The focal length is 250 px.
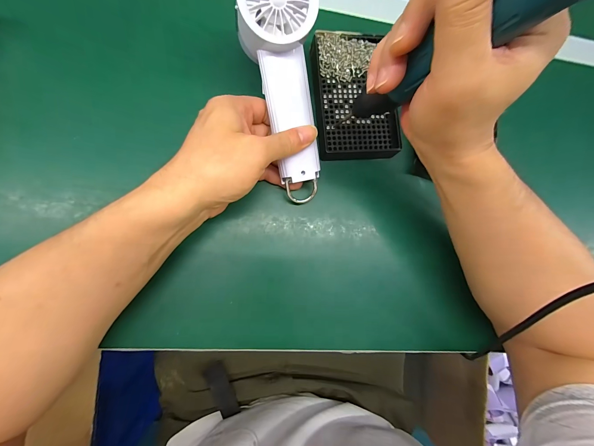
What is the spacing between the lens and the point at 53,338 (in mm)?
170

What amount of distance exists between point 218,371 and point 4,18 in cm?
47.0

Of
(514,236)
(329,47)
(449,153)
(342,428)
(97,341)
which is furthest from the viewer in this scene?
(342,428)

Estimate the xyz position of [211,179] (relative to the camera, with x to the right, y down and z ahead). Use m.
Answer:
(-0.061, -0.031, 0.179)

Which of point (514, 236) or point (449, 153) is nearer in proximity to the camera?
point (449, 153)

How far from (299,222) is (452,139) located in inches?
6.26

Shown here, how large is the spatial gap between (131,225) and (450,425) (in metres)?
0.967

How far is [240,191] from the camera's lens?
0.196 metres

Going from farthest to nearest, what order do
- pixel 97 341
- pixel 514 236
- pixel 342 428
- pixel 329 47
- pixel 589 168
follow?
1. pixel 589 168
2. pixel 342 428
3. pixel 329 47
4. pixel 97 341
5. pixel 514 236

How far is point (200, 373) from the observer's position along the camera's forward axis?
36.6 cm

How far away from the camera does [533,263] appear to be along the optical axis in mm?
204

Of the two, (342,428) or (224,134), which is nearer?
(224,134)

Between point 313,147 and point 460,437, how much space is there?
0.904 m

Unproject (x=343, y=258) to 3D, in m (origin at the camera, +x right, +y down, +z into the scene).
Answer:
(0.053, 0.040, 0.282)

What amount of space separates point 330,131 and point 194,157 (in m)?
0.156

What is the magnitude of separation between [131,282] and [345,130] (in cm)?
25.1

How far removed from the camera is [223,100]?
196 millimetres

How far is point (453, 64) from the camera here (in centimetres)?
12.7

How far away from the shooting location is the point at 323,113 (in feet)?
0.906

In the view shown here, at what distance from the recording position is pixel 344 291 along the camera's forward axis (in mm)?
280

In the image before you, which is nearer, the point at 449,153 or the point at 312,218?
the point at 449,153

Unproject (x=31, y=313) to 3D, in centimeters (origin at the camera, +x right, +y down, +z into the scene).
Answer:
(-17.3, 5.9, 16.3)

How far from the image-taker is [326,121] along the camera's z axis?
275 millimetres
